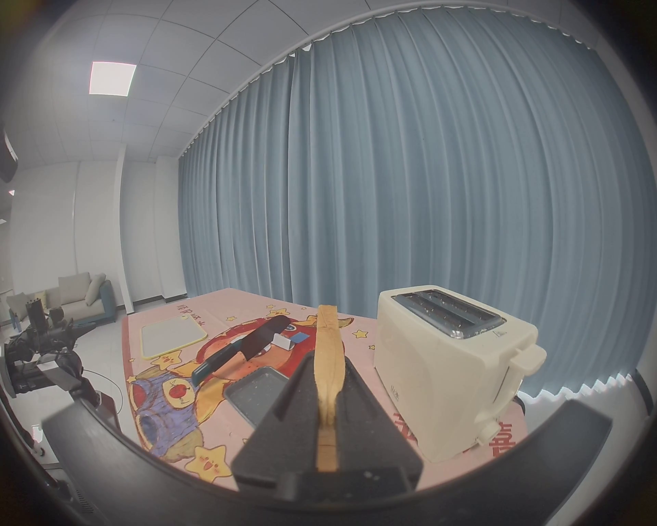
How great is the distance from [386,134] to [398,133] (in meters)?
0.07

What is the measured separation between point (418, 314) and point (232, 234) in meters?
1.92

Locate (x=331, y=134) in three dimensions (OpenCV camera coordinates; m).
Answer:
(0.016, -0.871, 1.045)

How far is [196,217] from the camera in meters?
2.21

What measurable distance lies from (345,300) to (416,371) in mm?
963

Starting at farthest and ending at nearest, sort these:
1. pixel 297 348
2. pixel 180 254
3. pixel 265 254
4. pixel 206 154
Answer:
pixel 180 254 → pixel 206 154 → pixel 265 254 → pixel 297 348

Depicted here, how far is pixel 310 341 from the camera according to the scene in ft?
1.39

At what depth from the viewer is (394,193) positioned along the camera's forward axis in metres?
0.89

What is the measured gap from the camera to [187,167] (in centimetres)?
233.2

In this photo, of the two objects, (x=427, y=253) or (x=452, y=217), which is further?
(x=427, y=253)

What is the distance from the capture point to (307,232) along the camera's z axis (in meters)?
1.23

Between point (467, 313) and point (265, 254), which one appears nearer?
point (467, 313)

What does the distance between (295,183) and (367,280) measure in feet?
2.71

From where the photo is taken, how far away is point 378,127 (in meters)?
0.86

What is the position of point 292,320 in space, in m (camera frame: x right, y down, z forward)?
(-0.116, 0.183, 0.546)

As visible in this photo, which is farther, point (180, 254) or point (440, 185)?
point (180, 254)

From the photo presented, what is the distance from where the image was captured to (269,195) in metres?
1.33

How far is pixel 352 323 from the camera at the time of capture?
19.92 inches

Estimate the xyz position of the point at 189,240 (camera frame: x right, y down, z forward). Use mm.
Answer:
(-2293, -369, 2466)

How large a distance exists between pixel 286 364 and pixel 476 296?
95.7 centimetres

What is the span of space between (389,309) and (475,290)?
0.85m

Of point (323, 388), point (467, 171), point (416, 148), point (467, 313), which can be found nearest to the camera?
point (323, 388)

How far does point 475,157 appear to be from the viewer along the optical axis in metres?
0.65
